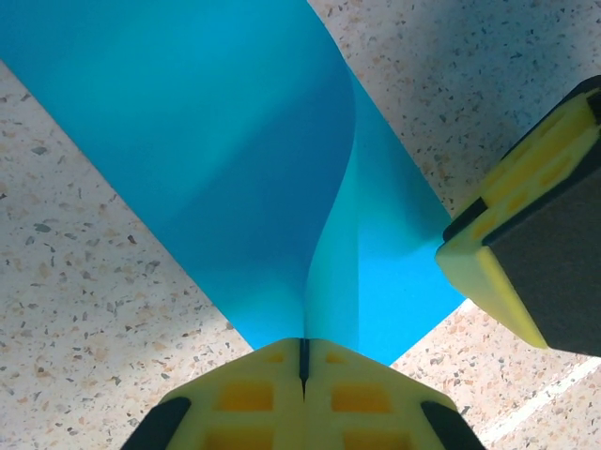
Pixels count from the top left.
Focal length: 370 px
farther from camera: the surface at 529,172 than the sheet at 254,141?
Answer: No.
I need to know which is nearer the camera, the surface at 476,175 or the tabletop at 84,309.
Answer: The tabletop at 84,309 is nearer the lens.
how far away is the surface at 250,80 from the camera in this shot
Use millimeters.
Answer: 133mm or so.
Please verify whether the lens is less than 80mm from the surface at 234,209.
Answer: No.
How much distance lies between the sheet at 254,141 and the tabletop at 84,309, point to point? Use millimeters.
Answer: About 86mm, straight-line.
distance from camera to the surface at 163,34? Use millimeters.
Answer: 127mm.
